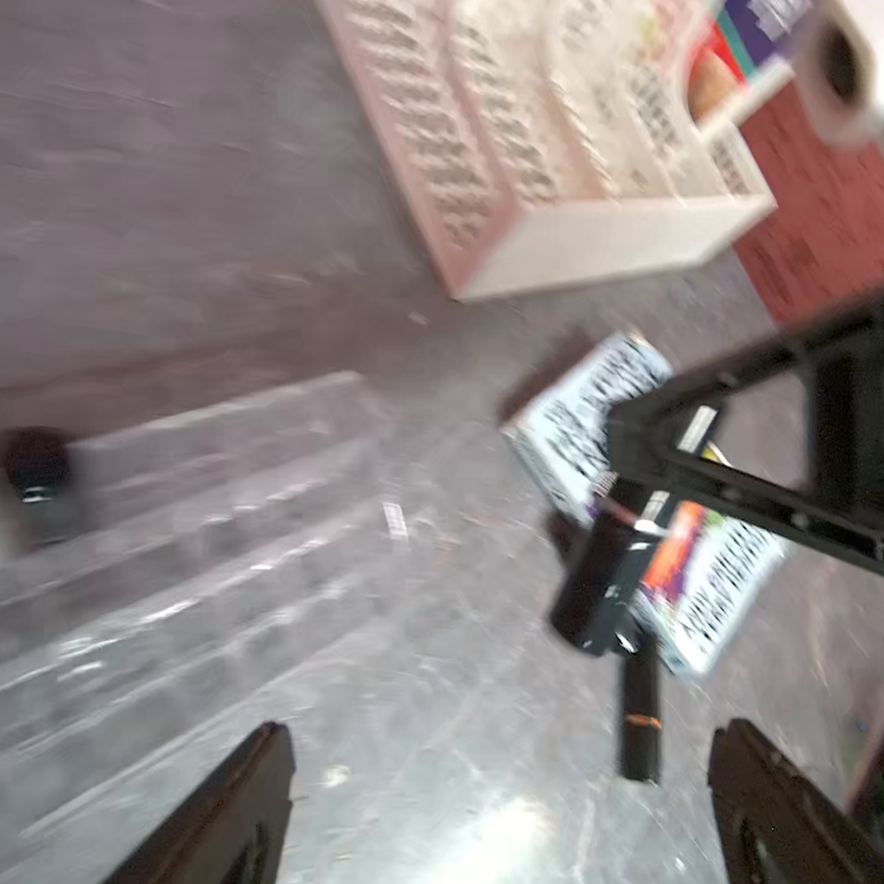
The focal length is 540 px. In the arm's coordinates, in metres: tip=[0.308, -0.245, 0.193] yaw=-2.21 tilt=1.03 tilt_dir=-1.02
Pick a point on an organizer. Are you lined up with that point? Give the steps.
Organizer: pixel (564, 178)
Where the gripper would land if lowered straight down: (280, 735)
Gap right in the picture: about 0.116 m
Gap up in the picture: about 0.318 m
Picture right, in the arm's axes = (cos(yaw), sin(yaw)) = (cos(-2.21), sin(-2.21)) = (-0.597, -0.803)
Picture up, in the arm's axes = (-sin(yaw), cos(yaw)) = (0.803, -0.597)
Move = gap right * picture right + gap up * picture up = 0.116 * (-0.597, -0.803) + 0.318 * (0.803, -0.597) = (0.186, -0.283) m
New position = tip + move = (0.308, -0.245) + (0.186, -0.283) = (0.494, -0.528) m
Distance to move = sqrt(0.186^2 + (-0.283)^2) = 0.339 m
Lined up (within 0.02 m)? 0.339 >= 0.02, so no
